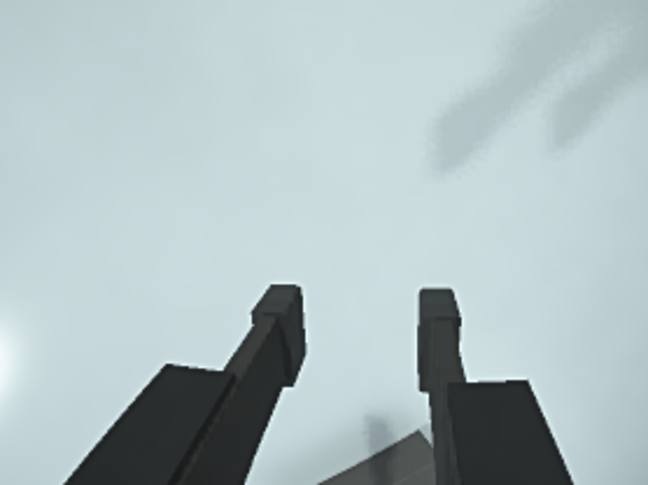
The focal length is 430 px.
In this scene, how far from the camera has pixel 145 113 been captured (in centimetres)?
15.8

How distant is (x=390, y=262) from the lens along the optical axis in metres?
0.191

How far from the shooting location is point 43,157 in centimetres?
15.7

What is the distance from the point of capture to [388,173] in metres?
0.178

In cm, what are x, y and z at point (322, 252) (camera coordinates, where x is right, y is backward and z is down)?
(-0.1, -18.5, 0.4)

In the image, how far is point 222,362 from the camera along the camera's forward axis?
19.6 centimetres

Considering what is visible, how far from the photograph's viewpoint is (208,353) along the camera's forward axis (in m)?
0.193

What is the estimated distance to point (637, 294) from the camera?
0.222 m

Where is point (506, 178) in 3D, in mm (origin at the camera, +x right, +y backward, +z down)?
(84, -186, -29)

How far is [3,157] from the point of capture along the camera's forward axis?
0.154 meters

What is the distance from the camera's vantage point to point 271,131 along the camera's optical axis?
16.7 cm

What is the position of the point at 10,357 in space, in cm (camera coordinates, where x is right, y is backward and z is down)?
(-16.5, -18.2, 6.2)
